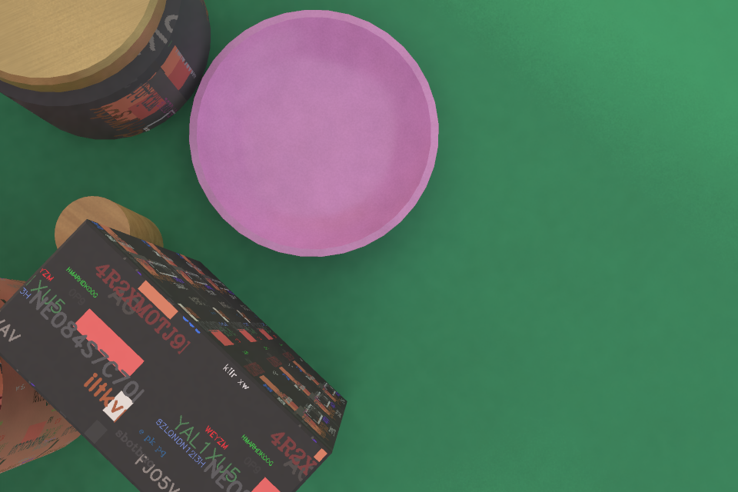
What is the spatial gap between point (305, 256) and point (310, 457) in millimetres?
191

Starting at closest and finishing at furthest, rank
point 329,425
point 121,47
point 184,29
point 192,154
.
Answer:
point 329,425 < point 121,47 < point 184,29 < point 192,154

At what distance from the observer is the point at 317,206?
17.50 inches

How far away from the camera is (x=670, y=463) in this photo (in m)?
0.441

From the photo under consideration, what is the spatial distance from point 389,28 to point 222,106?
7.8 cm

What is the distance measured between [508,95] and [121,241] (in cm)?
21.7

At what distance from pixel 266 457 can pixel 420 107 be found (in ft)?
0.689

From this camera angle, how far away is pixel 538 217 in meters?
0.449

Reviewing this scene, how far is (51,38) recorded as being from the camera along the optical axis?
35.9 cm

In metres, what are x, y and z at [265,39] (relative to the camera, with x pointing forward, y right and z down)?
(0.439, -0.042, -0.084)

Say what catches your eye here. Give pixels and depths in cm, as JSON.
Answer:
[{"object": "box", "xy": [167, 369], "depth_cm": 26.4}]

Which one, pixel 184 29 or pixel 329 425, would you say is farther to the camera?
pixel 184 29

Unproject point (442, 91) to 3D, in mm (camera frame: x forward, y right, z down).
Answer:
(452, 31, -65)

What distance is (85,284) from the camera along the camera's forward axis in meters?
0.266

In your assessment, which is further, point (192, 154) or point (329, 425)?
point (192, 154)

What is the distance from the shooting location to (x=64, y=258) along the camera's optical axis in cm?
26.6

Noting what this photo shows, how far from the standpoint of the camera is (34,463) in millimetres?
441

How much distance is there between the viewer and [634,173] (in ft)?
1.476
